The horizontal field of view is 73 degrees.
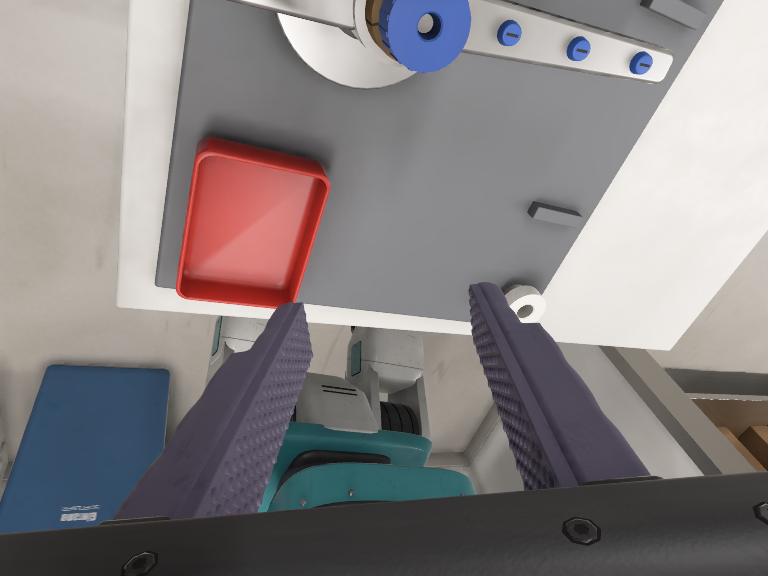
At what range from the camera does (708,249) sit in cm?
56.6

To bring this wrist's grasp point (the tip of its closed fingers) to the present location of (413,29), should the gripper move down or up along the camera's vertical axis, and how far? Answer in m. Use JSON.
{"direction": "up", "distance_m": 0.125}

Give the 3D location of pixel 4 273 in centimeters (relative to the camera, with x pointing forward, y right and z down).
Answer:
(132.3, -96.7, -3.7)

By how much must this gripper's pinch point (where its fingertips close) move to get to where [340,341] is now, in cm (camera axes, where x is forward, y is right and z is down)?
(155.3, -15.0, 16.8)

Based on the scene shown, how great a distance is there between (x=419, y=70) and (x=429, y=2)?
2.8 centimetres

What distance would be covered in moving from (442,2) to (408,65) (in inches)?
1.12

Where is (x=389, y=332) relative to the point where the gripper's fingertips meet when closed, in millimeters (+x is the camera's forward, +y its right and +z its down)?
(763, 8, 70)

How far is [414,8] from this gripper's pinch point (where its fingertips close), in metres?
0.133

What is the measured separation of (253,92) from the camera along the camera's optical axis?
13.39 inches

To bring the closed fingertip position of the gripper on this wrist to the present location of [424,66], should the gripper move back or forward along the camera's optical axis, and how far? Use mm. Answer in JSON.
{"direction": "forward", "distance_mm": 28}

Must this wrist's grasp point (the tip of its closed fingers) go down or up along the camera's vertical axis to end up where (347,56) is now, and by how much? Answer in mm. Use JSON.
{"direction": "up", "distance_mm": 160}

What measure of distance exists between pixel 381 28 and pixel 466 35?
0.038 metres

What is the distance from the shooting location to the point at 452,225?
0.445 meters

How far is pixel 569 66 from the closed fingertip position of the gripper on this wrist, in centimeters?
19.7

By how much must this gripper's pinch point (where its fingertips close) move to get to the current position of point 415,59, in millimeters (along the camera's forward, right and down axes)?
(26, 12, -116)

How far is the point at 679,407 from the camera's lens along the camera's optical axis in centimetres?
147.7

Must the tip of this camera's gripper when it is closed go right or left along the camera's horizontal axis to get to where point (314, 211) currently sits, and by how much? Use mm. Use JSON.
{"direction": "left", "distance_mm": 53}

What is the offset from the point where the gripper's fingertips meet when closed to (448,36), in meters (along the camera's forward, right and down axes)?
(0.023, 0.027, -0.125)

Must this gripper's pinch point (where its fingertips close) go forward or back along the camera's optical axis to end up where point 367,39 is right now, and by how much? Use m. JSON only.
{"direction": "forward", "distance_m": 0.050}

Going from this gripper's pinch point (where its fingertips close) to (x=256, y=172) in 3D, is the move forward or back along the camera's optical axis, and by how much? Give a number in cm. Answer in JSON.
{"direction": "forward", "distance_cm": 16.1}
